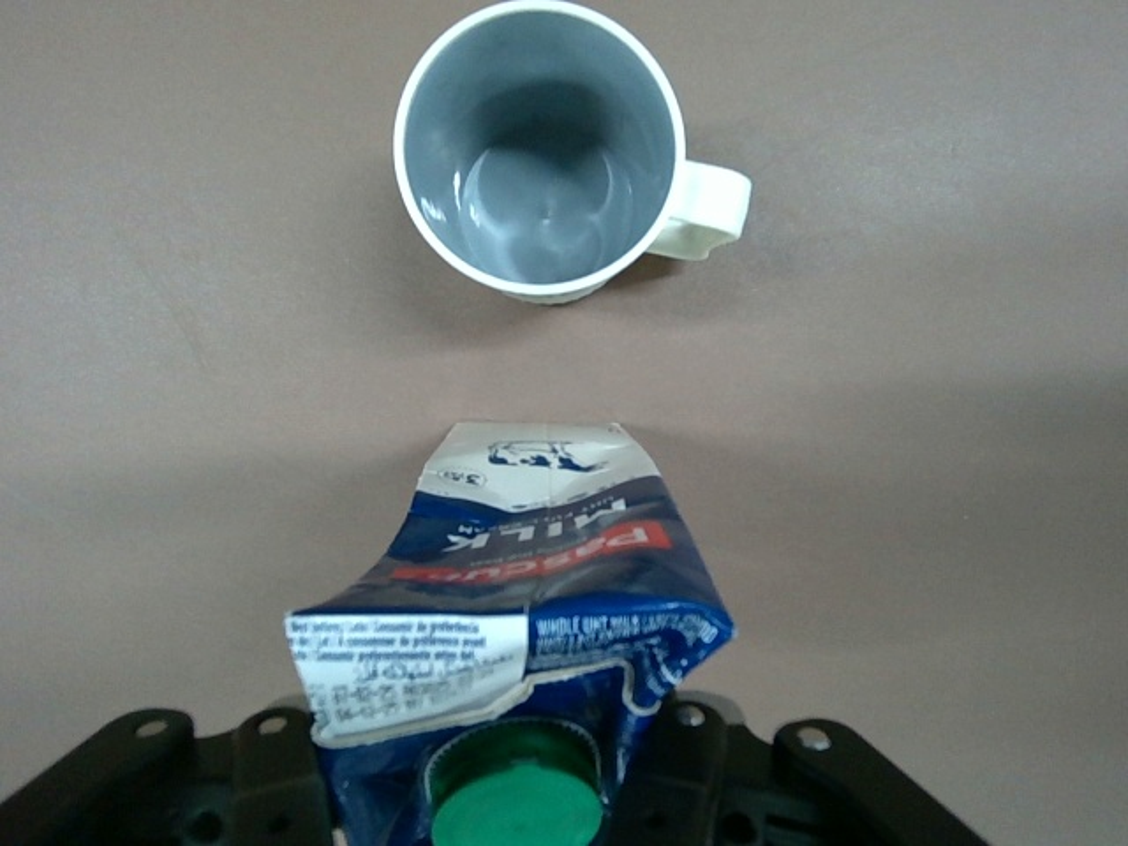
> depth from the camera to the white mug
approximately 26.9 centimetres
